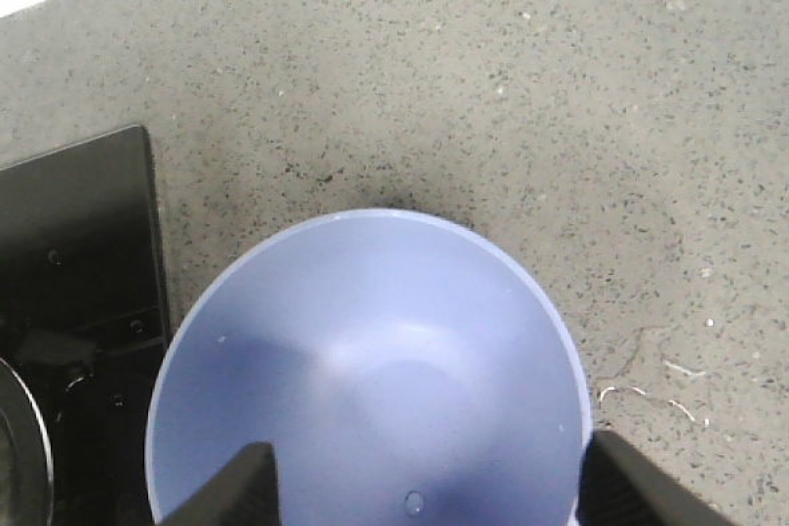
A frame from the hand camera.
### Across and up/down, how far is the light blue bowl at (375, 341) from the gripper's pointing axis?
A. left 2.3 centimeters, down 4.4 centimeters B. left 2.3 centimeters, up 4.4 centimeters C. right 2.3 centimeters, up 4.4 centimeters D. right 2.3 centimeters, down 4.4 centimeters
A.

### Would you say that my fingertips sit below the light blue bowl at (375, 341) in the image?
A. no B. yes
B.

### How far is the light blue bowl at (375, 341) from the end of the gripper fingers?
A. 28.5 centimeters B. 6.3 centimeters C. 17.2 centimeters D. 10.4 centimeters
C.

